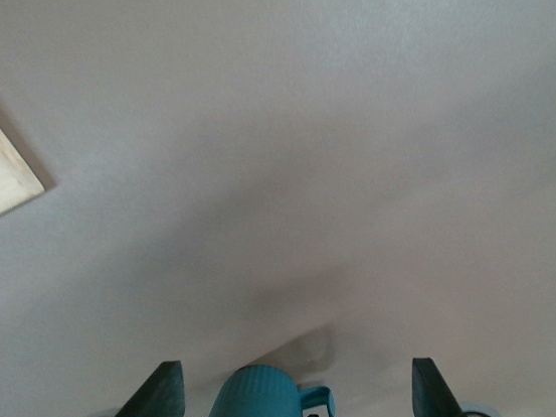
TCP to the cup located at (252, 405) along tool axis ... 0.098 m.
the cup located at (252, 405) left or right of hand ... Left.
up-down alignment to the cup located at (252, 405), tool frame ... Down: 0.078 m.
